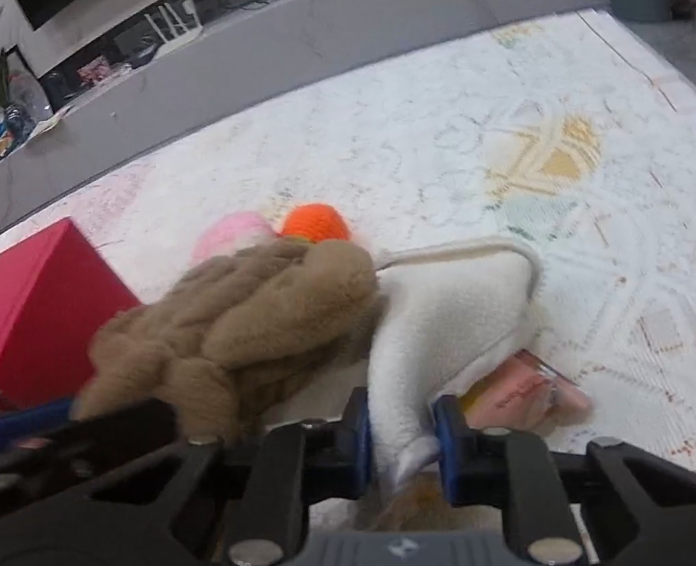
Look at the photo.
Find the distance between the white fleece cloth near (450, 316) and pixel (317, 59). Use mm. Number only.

1707

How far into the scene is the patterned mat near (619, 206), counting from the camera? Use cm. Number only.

26.7

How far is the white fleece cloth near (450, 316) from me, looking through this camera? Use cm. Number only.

15.9

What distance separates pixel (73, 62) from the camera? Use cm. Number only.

190.3

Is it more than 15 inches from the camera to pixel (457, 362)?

No

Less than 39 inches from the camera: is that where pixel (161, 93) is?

No

